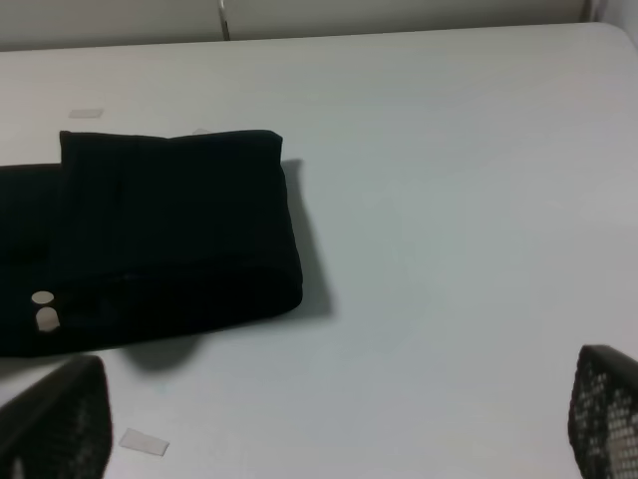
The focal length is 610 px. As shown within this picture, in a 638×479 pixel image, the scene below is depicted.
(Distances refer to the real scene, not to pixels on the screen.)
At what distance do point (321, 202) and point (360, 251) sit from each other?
2.48 inches

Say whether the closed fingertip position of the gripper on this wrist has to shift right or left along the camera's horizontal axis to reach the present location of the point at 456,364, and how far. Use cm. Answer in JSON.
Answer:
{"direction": "right", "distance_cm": 8.8}

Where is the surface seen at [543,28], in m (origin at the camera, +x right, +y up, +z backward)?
(0.249, 0.237, -0.686)

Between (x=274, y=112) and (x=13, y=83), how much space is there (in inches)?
11.07

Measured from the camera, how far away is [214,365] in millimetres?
410

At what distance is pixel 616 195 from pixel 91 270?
16.31 inches

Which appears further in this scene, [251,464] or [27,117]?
[27,117]

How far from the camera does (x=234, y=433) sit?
14.93 inches

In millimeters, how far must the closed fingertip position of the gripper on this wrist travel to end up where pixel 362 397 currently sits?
283

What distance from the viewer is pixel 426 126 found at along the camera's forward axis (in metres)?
0.575

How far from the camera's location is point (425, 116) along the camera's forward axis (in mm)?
585

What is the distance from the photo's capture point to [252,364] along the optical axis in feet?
1.346

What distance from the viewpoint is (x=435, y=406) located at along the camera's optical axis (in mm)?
388

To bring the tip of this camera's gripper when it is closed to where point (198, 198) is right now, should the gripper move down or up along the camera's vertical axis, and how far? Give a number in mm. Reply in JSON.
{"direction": "up", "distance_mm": 60}

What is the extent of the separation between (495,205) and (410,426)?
0.696 feet

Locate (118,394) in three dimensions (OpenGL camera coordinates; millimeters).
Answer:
(-132, -100, -398)

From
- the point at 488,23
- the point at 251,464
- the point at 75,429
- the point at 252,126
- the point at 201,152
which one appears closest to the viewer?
the point at 75,429

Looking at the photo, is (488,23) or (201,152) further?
(488,23)

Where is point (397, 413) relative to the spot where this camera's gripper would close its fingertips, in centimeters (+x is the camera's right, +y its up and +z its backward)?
(4.6, -8.0, -26.5)

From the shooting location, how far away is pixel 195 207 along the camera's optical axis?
0.421 m

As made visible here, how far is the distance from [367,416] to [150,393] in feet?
0.464

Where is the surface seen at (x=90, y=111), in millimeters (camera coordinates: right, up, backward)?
(-226, 126, -600)

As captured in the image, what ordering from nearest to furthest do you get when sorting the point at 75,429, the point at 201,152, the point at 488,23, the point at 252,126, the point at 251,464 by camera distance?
the point at 75,429, the point at 251,464, the point at 201,152, the point at 252,126, the point at 488,23

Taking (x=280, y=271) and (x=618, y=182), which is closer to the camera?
(x=280, y=271)

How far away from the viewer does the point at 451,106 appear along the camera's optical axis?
23.40 inches

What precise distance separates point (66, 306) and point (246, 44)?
0.391 metres

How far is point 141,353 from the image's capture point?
16.40 inches
